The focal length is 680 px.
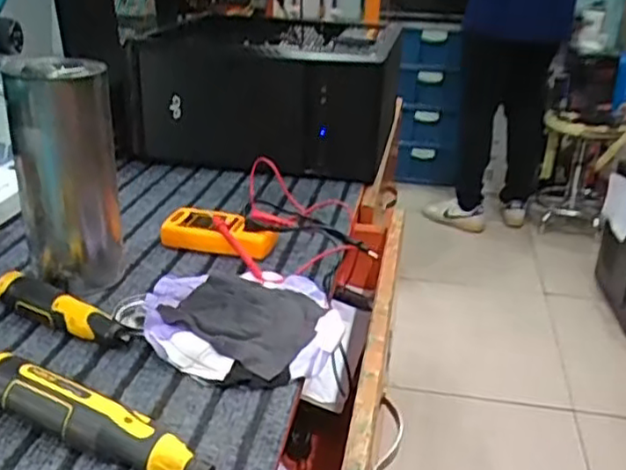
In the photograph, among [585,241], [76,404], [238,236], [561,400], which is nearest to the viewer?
[76,404]

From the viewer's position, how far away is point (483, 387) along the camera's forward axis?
172.6cm

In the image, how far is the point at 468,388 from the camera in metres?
1.717

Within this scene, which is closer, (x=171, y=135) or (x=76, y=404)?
(x=76, y=404)

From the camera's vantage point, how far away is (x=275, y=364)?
0.525m

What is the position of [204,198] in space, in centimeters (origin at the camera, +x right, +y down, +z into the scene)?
(-13.9, -4.7, 87.1)

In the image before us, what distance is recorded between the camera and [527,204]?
270.7 centimetres

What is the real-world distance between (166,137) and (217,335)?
0.550 metres

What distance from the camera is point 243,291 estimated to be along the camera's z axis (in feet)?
2.026

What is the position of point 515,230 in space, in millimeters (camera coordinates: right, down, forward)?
(810, -19, 2704)

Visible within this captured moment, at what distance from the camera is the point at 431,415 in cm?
158.8

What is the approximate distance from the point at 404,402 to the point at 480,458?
221 mm

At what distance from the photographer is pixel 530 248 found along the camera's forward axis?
2.425 metres

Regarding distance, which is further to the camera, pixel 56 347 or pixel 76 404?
pixel 56 347

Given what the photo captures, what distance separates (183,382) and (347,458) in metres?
0.143

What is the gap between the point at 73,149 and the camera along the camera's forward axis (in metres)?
0.614

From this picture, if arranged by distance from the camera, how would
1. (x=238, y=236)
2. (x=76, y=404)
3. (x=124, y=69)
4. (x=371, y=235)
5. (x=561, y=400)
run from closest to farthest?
(x=76, y=404) < (x=238, y=236) < (x=371, y=235) < (x=124, y=69) < (x=561, y=400)

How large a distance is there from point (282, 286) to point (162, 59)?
520 mm

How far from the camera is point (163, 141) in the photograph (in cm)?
101.9

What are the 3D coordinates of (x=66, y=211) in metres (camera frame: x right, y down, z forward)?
(-0.226, -0.021, 0.623)

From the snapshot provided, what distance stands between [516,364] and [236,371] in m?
1.441

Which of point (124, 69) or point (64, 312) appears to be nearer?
point (64, 312)

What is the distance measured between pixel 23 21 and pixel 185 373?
758 mm
